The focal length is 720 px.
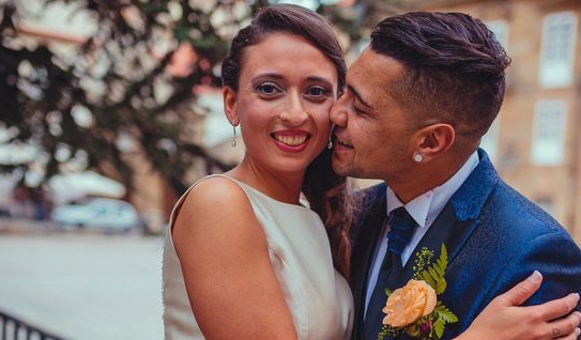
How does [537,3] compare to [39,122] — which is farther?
[537,3]

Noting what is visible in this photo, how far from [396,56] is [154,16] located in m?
3.52

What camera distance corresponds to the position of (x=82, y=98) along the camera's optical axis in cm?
528

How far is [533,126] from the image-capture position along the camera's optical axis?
1138 inches

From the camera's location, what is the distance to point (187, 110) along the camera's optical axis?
17.8 ft

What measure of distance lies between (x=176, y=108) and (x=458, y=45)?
3.76 m

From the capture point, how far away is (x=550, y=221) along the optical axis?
1609 millimetres

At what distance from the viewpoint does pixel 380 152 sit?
1819 mm

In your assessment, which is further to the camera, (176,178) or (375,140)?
(176,178)

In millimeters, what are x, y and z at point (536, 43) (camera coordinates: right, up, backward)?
(9582, 4920, -28468)

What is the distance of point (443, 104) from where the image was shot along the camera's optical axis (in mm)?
1724

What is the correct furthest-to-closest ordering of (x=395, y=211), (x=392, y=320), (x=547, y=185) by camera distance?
(x=547, y=185) → (x=395, y=211) → (x=392, y=320)

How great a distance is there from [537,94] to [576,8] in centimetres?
348

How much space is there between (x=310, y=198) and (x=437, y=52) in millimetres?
758

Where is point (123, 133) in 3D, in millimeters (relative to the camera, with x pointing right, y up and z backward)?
(-1259, 276, -5438)

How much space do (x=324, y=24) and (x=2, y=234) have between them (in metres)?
33.1

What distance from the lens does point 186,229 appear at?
1.79 metres

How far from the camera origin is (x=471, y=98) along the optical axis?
1730 millimetres

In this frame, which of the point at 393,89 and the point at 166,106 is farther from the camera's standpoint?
the point at 166,106

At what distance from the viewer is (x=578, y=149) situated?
27.4 metres

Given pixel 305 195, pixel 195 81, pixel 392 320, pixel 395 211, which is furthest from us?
pixel 195 81

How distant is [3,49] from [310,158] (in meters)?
3.67

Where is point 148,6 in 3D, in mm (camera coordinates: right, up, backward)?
(-887, 1013, -4534)
